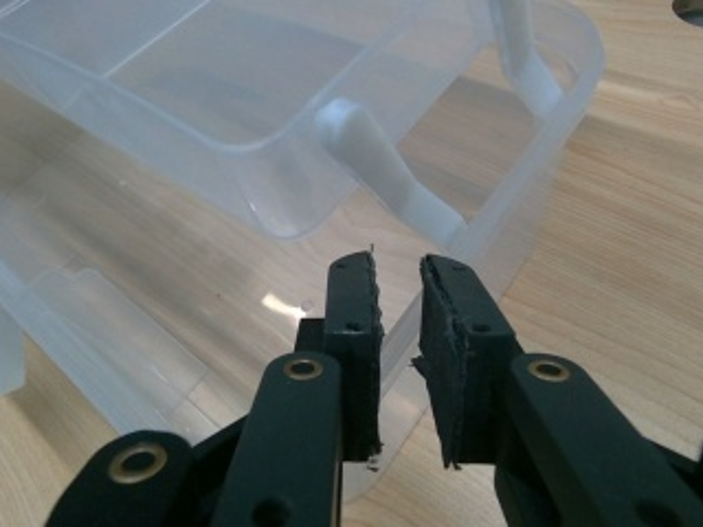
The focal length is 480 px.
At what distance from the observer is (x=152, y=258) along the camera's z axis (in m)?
0.27

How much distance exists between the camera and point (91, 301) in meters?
0.26

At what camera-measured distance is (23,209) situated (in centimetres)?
30.9

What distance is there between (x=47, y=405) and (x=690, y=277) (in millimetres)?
305

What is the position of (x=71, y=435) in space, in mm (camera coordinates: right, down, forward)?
(-129, 80, 219)

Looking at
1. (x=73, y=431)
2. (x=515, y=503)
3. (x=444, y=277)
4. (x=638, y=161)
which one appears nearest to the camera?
(x=515, y=503)

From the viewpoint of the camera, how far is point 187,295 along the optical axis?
0.25 meters

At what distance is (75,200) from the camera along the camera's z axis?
304 millimetres

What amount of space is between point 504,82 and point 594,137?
0.227ft

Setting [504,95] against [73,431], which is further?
[504,95]

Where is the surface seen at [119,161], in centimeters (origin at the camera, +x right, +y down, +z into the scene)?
(-15.5, -6.8, 31.8)

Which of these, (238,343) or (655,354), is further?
(238,343)

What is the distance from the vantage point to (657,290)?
0.683 ft

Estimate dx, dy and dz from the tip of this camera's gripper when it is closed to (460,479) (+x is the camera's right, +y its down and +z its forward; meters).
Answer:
(0.032, 0.075, 0.069)

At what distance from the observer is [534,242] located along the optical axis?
22.9 centimetres

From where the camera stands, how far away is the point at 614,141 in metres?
0.26

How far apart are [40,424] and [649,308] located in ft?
0.93

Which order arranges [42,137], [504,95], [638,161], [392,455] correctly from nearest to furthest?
[392,455] < [638,161] < [504,95] < [42,137]

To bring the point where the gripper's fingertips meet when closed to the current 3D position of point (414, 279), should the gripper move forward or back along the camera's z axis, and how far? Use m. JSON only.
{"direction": "forward", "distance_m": 0.119}

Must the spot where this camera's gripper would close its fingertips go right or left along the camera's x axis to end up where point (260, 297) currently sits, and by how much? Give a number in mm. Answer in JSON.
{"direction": "left", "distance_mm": 55}

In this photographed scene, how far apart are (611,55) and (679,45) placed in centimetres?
4.0

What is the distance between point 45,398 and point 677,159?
341mm

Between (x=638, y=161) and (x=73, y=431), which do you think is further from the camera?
(x=638, y=161)

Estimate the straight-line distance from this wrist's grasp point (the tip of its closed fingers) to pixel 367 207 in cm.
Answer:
15.3

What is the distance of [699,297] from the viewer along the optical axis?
0.667 feet

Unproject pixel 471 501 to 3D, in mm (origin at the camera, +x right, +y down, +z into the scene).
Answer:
(45, 89, 177)

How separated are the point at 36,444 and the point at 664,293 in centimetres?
29.2
